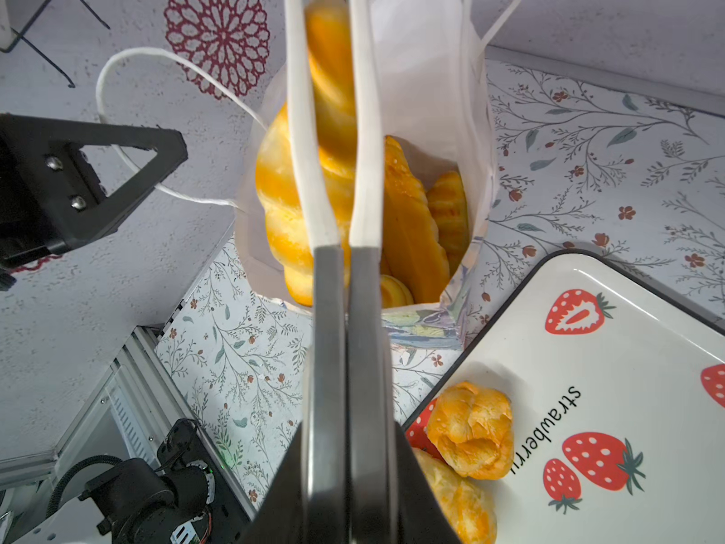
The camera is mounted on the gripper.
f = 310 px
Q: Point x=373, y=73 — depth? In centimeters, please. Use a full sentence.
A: In camera coordinates, point x=373, y=73 has a depth of 9 centimeters.
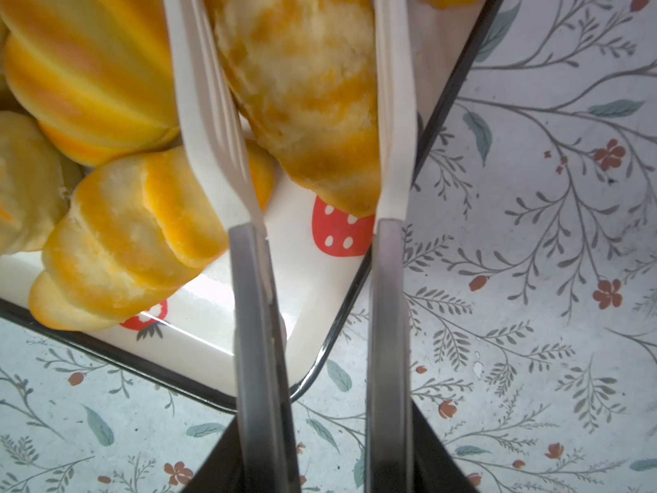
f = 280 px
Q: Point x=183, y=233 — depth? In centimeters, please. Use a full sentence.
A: In camera coordinates, point x=183, y=233 has a depth of 12 centimeters.
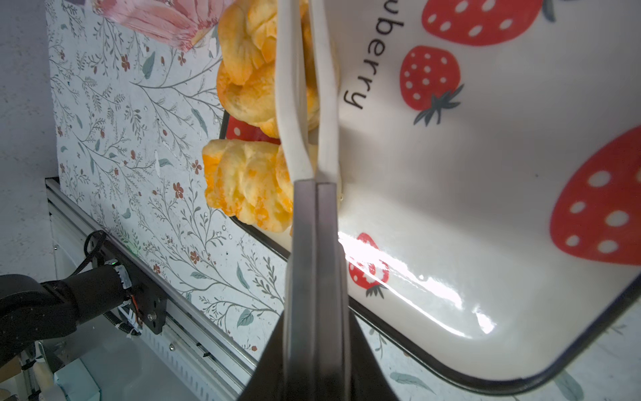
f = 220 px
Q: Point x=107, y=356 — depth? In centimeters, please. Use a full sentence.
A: In camera coordinates, point x=107, y=356 has a depth of 46 centimeters.
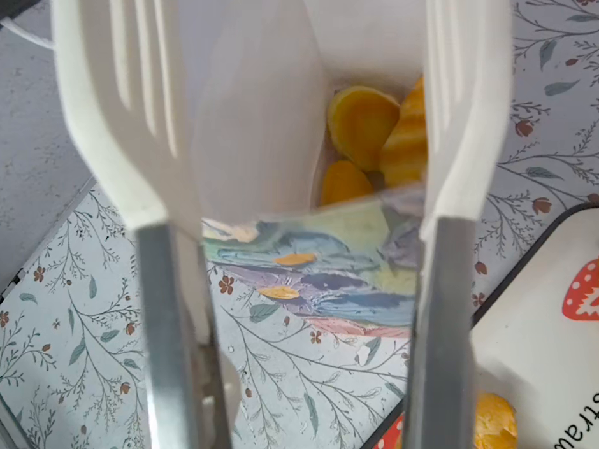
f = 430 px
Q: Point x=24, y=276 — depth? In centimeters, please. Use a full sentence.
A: In camera coordinates, point x=24, y=276 has a depth of 53 centimeters.
